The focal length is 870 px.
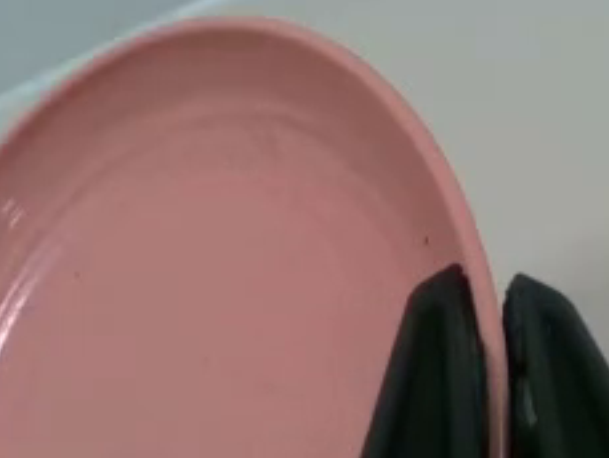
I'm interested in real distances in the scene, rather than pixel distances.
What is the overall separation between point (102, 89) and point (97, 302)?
0.04 metres

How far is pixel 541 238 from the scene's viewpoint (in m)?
0.30

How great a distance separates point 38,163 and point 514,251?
172 millimetres

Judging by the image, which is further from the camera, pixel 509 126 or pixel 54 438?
pixel 509 126

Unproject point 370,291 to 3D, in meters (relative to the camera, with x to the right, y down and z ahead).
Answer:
(0.011, 0.011, 0.147)

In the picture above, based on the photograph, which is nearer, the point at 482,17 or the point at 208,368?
the point at 208,368

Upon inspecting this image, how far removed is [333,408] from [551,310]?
53 millimetres

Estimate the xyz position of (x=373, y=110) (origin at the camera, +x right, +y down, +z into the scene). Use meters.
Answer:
(0.011, -0.018, 0.139)

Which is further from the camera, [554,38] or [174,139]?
[554,38]

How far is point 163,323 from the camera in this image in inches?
6.90

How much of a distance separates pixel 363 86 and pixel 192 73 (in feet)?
0.16

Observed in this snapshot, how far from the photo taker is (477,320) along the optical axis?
0.11 meters

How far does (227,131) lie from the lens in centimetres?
17.4

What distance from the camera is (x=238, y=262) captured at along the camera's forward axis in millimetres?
168

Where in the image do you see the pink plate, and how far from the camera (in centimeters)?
(142, 379), 17.5 centimeters

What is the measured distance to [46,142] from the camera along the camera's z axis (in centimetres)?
19.3

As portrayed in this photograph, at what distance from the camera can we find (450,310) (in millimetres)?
110

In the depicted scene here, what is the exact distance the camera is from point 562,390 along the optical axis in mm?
95
